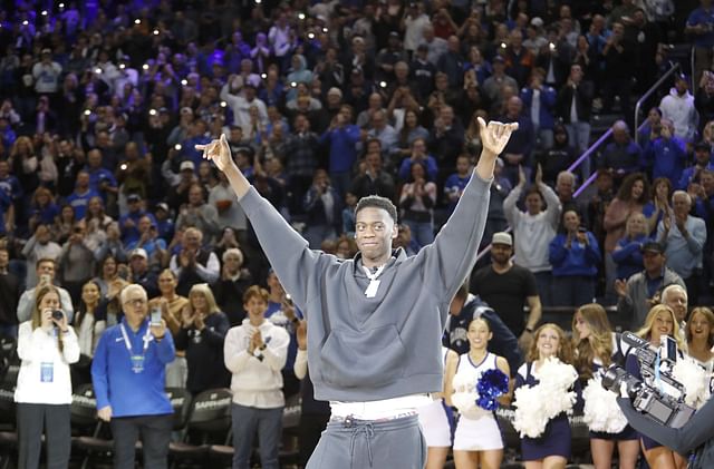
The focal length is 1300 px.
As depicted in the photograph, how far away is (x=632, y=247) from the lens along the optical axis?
43.8 feet

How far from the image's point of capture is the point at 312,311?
5406mm

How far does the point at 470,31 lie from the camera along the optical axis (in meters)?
18.7

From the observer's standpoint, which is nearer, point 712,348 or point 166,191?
point 712,348

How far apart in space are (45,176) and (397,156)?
5433 millimetres

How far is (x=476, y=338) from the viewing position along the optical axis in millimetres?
10742

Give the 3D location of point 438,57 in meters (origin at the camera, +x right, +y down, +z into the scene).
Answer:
(1.17, -2.53, 18.58)

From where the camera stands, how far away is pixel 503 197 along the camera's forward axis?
1520 centimetres

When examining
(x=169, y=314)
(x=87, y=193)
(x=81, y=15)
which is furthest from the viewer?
(x=81, y=15)

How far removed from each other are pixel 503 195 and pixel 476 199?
10.1m

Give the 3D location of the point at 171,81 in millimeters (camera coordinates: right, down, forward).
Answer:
(-2899, -2385, 20344)

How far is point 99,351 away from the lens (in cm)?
1168

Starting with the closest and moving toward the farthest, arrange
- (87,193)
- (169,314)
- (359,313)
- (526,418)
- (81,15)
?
(359,313)
(526,418)
(169,314)
(87,193)
(81,15)

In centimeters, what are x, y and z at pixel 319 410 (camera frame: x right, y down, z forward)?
(-33, 156, 1152)

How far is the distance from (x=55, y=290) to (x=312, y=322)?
6979 mm

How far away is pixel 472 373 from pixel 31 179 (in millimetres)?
9908

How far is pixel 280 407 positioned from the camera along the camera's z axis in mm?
11930

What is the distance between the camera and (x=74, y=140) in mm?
20125

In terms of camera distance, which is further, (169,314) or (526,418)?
(169,314)

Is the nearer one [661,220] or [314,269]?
[314,269]

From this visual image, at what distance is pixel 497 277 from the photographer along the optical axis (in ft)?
42.1

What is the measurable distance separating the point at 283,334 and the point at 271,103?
24.4 feet

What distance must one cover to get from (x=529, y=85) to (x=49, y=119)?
25.7ft
